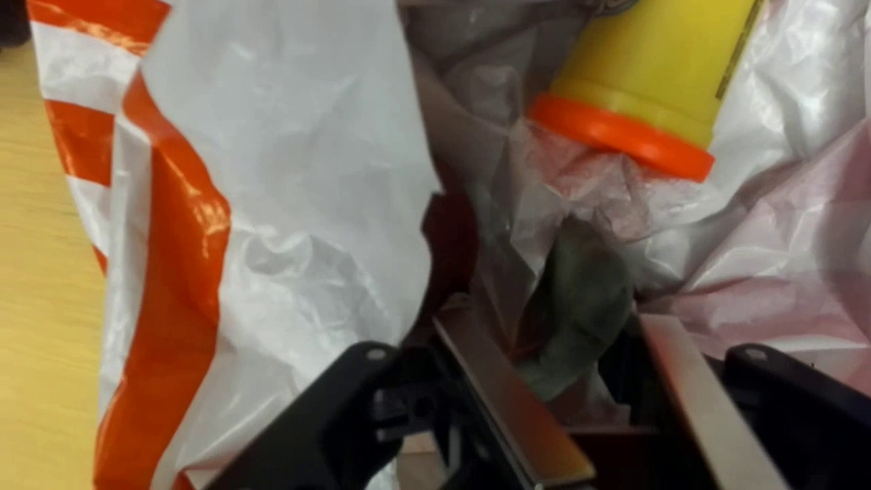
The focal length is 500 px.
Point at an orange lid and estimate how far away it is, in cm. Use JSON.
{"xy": [585, 123], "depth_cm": 12.2}
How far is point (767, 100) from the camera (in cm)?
14.8
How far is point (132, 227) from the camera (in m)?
0.133
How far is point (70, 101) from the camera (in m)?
0.143
